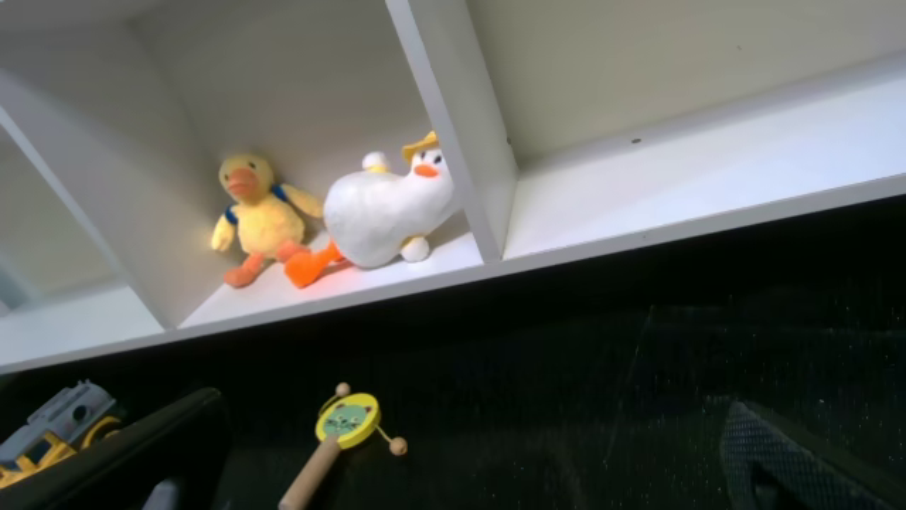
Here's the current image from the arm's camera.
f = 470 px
Up or down, in the image from the gripper's camera, to point the fingers at the small rattle drum near (350, 411)? Reply in plain English. Down, as the camera sees it.
How far must the end effector travel sideways and vertically to aim directly at the wooden handle near (303, 488)? [cm] Reply in plain English. About 9.9cm to the left and 20.3cm down.
